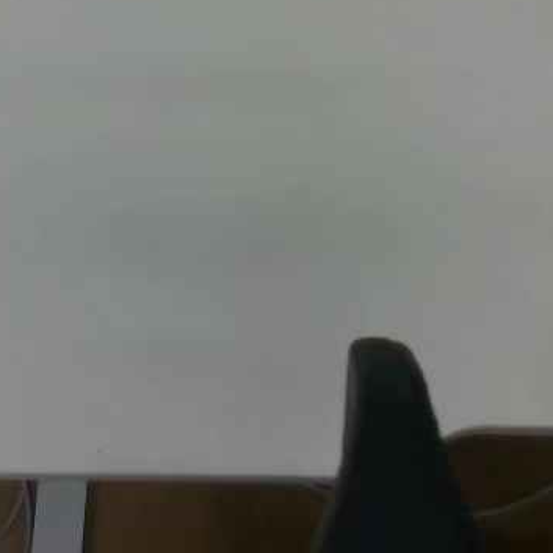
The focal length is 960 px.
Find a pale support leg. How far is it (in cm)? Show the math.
Location: (61, 528)
Edge pixels: (36, 515), (83, 518)
Apparent size = √((83 - 36)² + (518 - 515)²) = 47 px
Actual size ≈ 6.0 cm
Depth = focal length · actual size / apparent size = 960 · 6.0 / 47 = 122.6 cm
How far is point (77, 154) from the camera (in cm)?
52.1
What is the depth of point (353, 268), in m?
0.49
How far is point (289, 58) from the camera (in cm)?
54.6
